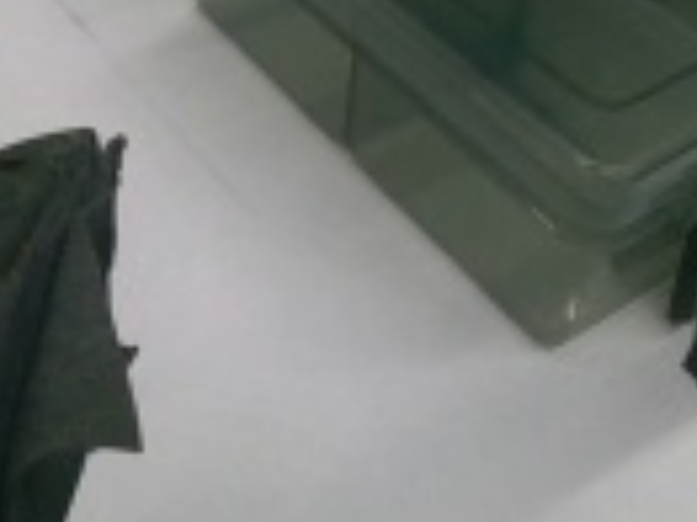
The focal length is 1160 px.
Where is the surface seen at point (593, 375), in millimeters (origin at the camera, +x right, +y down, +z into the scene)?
(44, 21, 216)

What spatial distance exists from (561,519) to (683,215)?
0.056 meters

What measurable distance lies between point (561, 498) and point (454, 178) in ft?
0.198

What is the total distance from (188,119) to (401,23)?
0.206 feet

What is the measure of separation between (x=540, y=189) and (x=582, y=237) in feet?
0.034

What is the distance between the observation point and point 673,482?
20.3cm

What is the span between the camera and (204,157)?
0.797 feet

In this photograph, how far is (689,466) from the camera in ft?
0.675

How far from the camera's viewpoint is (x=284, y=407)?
205mm

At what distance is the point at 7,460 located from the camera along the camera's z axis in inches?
3.03

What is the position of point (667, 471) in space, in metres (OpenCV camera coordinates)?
(0.055, 0.036, 0.205)

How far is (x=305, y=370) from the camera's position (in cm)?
21.1

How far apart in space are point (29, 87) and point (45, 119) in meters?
0.011

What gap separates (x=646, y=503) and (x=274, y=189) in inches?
3.70

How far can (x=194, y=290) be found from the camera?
0.220 meters

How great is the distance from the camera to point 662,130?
0.624 ft

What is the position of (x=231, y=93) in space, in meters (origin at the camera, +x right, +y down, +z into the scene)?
(-0.027, -0.038, 0.257)

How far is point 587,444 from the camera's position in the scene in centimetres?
20.6
